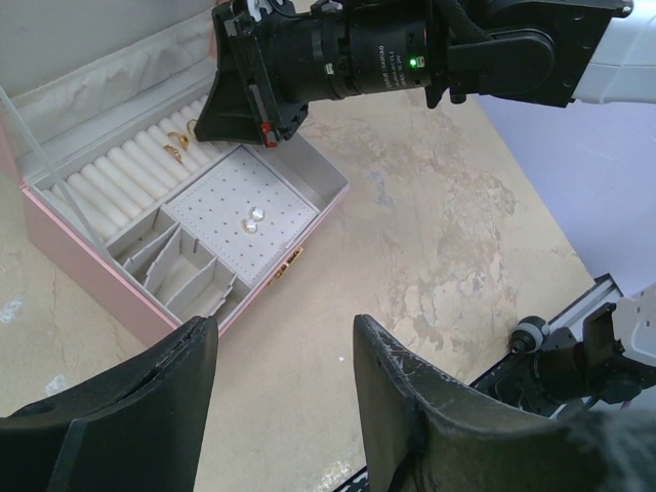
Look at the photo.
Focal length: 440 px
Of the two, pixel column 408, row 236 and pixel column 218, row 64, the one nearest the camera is pixel column 218, row 64.
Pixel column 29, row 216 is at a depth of 31.4 cm.
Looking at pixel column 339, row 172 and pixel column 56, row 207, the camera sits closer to pixel column 56, row 207.
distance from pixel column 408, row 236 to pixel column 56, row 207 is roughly 40.4 cm
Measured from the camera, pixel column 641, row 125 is 67.1 cm away.
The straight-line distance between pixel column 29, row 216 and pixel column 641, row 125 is 78.8 cm.
